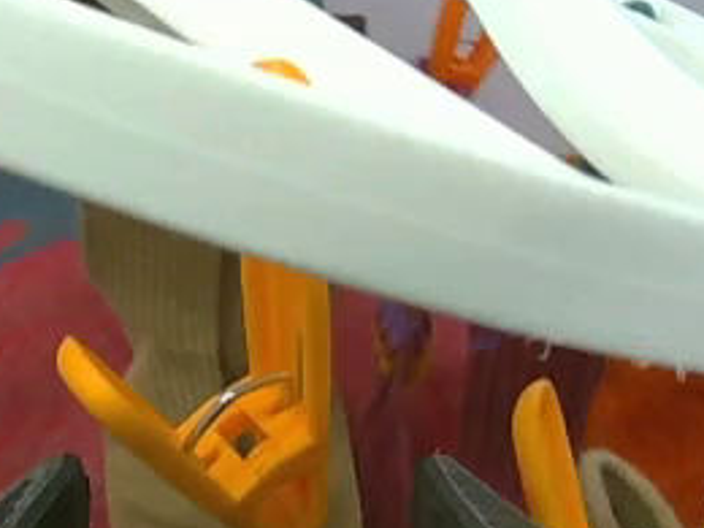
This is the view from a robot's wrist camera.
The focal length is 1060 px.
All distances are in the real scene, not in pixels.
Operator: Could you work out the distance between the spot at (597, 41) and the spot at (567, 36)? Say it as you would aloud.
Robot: Five millimetres.
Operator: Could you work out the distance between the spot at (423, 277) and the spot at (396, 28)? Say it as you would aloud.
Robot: Six hundred nineteen millimetres.
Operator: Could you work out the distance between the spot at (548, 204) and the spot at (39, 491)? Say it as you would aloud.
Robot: Sixty-seven millimetres.
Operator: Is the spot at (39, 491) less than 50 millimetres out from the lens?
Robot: No.
